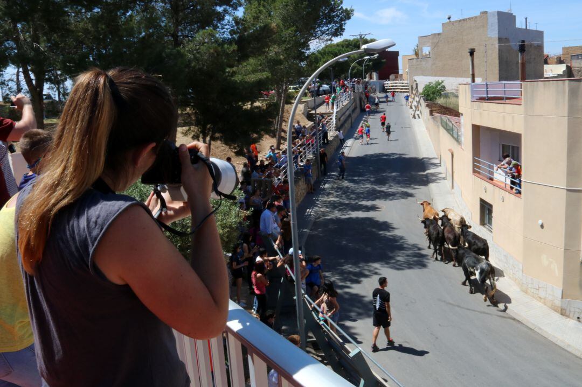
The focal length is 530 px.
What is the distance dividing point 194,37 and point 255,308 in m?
10.8

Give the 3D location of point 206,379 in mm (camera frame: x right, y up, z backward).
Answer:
(-358, -792, -2271)

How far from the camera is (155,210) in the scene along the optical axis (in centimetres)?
197

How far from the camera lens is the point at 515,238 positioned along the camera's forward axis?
1738cm

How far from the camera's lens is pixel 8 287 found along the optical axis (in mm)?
1960

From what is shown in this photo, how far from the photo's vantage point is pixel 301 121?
4634cm

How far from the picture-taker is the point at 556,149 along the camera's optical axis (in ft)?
49.3

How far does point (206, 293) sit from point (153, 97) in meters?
0.55

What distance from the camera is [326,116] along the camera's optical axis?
46.5 meters

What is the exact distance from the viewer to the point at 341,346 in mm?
9820

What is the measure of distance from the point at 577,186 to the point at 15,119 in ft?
47.6

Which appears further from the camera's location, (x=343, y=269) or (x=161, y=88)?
(x=343, y=269)

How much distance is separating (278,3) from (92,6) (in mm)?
17967

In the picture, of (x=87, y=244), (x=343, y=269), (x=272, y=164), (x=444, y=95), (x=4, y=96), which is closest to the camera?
(x=87, y=244)

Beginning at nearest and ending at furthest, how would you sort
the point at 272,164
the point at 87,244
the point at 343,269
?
1. the point at 87,244
2. the point at 343,269
3. the point at 272,164

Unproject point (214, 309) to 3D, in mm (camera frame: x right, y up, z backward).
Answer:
(-199, -302, -1385)

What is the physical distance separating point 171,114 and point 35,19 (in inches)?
575

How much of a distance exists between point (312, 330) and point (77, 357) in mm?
9410

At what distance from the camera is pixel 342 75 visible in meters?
78.0

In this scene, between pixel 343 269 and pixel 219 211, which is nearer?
pixel 219 211

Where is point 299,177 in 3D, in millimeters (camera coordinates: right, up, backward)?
(429, 755, -25812)

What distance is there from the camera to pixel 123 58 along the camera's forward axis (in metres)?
14.3

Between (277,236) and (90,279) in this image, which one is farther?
(277,236)
